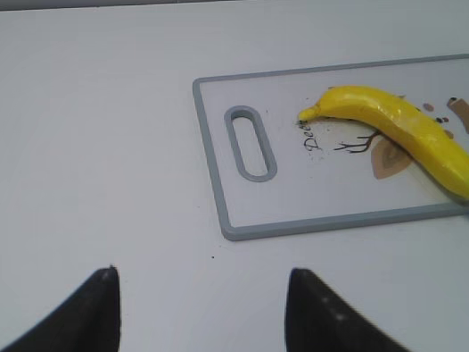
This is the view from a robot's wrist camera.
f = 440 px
How far do the arm's fingertips sit from the board at (211, 163)?

About 327 mm.

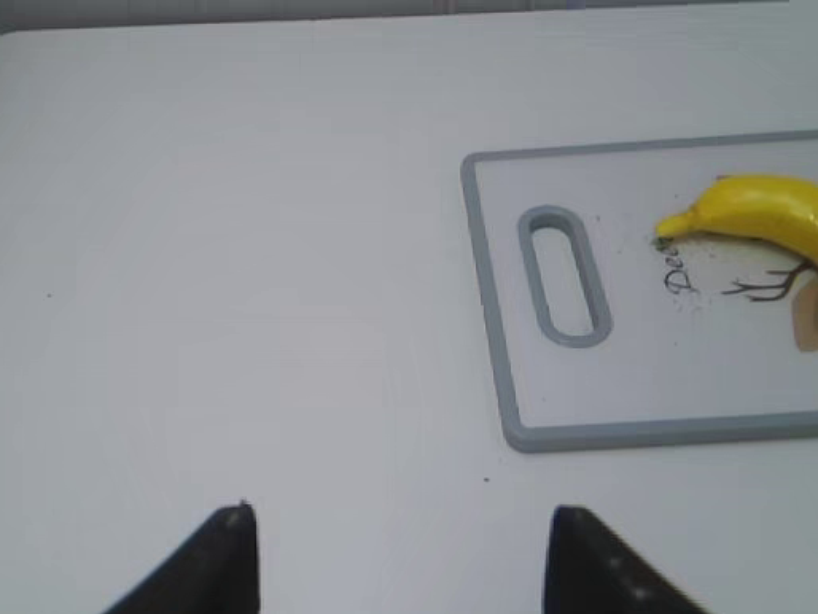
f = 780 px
How far do the arm's fingertips sit from the grey-rimmed white cutting board at (511, 349)?

About 309 mm.

